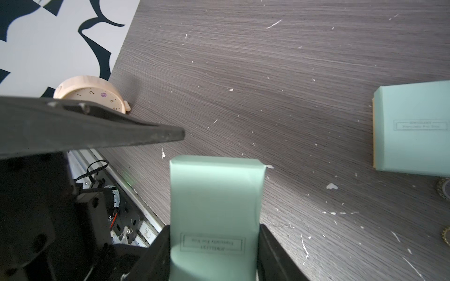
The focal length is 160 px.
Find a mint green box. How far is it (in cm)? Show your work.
Position in the image: (216, 185)
Edges: (170, 218), (259, 218)
Span in the image = 259 - 170 = 89 px
True span ≈ 4.7 cm
Depth = focal length · true span / span in the image = 160 · 4.7 / 89 = 8.4 cm
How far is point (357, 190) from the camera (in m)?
0.176
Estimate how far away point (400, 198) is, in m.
0.160
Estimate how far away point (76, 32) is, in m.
0.427
